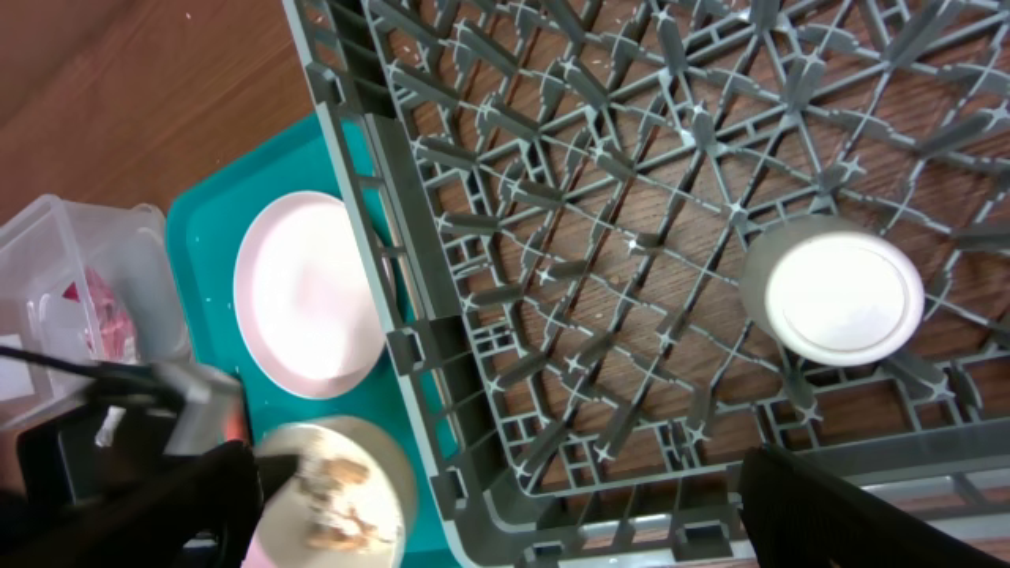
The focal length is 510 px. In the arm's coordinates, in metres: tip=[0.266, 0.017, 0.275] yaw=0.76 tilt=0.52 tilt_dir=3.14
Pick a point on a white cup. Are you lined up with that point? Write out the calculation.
White cup: pixel (834, 297)
Spot straight below the gripper: (658, 306)
Error right in the picture: about 0.082 m
Error up in the picture: about 0.020 m
Picture right, in the arm's axes = (cos(yaw), sin(yaw)) = (cos(0.76), sin(0.76)) = (0.725, 0.689)
Picture up, in the arm's axes = (-sin(yaw), cos(yaw)) = (-0.689, 0.725)
Move = error right * picture right + error up * picture up = 0.082 * (0.725, 0.689) + 0.020 * (-0.689, 0.725) = (0.046, 0.071) m
Target = tip + move = (0.266, 0.017) + (0.046, 0.071) = (0.312, 0.088) m
Distance to move = sqrt(0.046^2 + 0.071^2) = 0.085 m
Lined up (within 0.02 m)? 0.085 >= 0.02, so no
